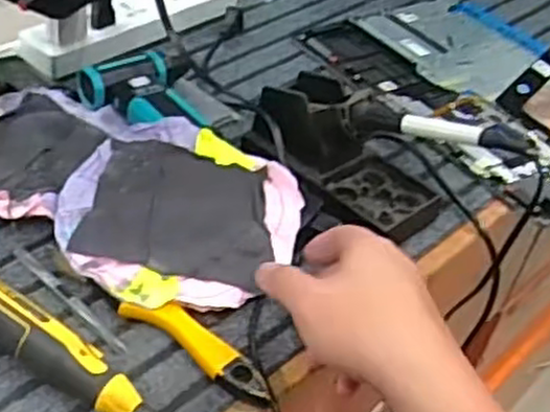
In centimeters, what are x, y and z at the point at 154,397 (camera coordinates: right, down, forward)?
(-7.6, 12.1, 48.2)

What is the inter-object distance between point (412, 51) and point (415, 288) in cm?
50.1

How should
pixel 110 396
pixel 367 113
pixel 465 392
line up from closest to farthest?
pixel 465 392 < pixel 110 396 < pixel 367 113

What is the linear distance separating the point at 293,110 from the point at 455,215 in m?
0.16

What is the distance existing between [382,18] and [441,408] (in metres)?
0.63

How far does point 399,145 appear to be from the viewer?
0.74 m

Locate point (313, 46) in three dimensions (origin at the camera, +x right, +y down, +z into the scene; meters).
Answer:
(0.040, -0.174, 0.865)

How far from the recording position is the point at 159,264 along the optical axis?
54.2 centimetres

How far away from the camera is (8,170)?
24.37 inches

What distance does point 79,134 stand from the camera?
66.0 centimetres

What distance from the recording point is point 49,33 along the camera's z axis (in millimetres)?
750

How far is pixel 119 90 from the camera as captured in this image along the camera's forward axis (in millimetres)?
679

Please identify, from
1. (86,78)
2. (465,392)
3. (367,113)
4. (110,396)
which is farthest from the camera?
(86,78)

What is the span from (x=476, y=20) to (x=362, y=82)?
9.26 inches

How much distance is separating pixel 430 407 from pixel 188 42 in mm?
553

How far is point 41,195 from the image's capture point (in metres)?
0.59

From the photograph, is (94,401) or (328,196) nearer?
(94,401)

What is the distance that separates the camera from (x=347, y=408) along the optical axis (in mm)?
615

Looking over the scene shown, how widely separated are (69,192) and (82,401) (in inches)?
7.11

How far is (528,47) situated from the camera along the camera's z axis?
92.6 cm

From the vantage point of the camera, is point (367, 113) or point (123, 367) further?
point (367, 113)

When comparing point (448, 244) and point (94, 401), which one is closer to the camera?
point (94, 401)

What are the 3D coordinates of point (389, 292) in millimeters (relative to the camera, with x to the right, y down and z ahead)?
(62, 48, 433)
